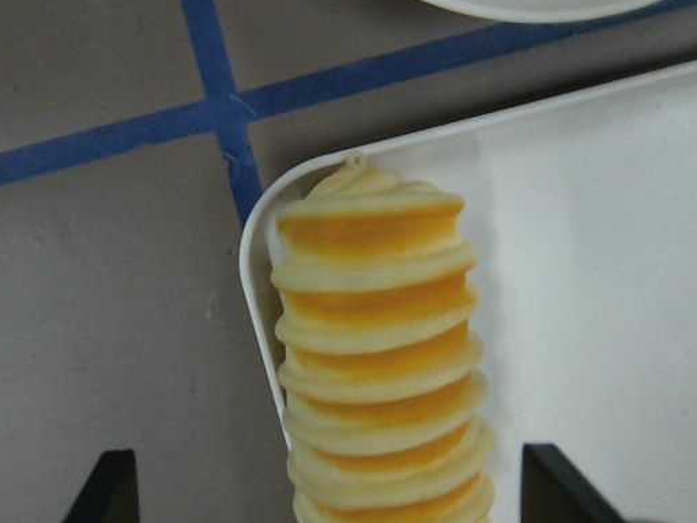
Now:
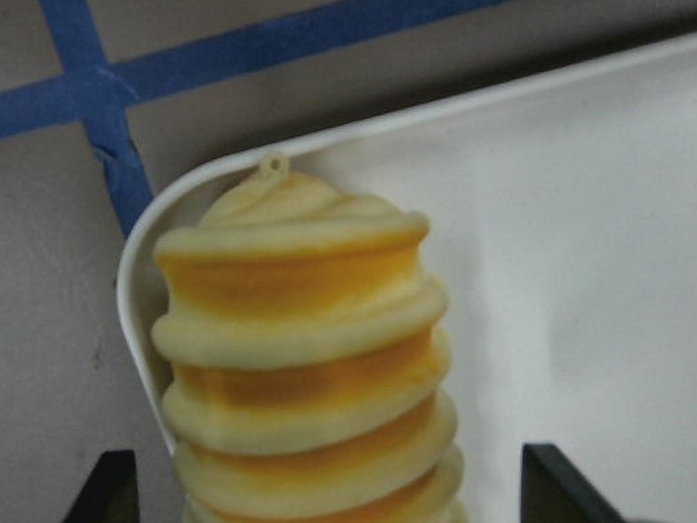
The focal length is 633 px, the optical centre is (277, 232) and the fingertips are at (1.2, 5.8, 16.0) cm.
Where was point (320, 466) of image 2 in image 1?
[393, 363]
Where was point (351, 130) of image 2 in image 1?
[408, 138]
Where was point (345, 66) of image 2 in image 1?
[402, 95]
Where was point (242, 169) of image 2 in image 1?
[334, 164]
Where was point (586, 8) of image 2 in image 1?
[567, 58]
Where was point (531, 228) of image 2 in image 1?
[533, 211]
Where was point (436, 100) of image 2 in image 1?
[465, 119]
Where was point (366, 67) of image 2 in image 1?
[417, 96]
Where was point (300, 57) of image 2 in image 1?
[370, 89]
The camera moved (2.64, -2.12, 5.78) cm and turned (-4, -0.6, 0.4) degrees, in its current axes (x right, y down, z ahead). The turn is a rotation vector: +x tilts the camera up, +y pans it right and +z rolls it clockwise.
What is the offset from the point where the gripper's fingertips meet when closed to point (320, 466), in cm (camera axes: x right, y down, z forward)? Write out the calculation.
In image 1: (393, 363)
Lens distortion: small
Corrected for the turn = (393, 363) rotated by (4, 0.6, -0.4) degrees = (399, 317)
Shift in y = 317 - 466 = -149 px
Pixels from centre = 317 - 232 = 85 px
Depth = (focal length * move down - pixels from centre * move ahead) / shift = (633 * (-2.12) - 85 * 5.78) / (-149) = (-1341.96 - 491.3) / (-149) = -1833.26 / (-149) = 12.3 cm
Right of the camera = (x - centre x) * depth / focal length = (320 - 277) * 12.3 / 633 = 0.8 cm
Down from the camera = (y - centre y) * depth / focal length = (466 - 232) * 12.3 / 633 = 4.5 cm
From the fingertips = (right, down, depth) - fingertips = (0.8, 4.5, 12.3) - (1.2, 5.8, 16.0) = (-0.4, -1.3, -3.7) cm
Between the fingers? maybe
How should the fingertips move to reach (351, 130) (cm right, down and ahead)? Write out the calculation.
In image 1: (408, 138)
Lens distortion: small
Corrected for the turn = (408, 138) rotated by (4, 0.6, -0.4) degrees = (416, 91)
Shift in x = 416 - 351 = 65 px
Pixels from centre = 416 - 277 = 139 px
Depth = (focal length * move right - pixels from centre * move ahead) / shift = (633 * 2.64 - 139 * 5.78) / 65 = (1671.12 - 803.42) / 65 = 867.7 / 65 = 13.3 cm
Right of the camera = (x - centre x) * depth / focal length = (351 - 277) * 13.3 / 633 = 1.6 cm
Down from the camera = (y - centre y) * depth / focal length = (130 - 232) * 13.3 / 633 = -2.1 cm
From the fingertips = (right, down, depth) - fingertips = (1.6, -2.1, 13.3) - (1.2, 5.8, 16.0) = (0.4, -7.9, -2.7) cm
Between the fingers? no
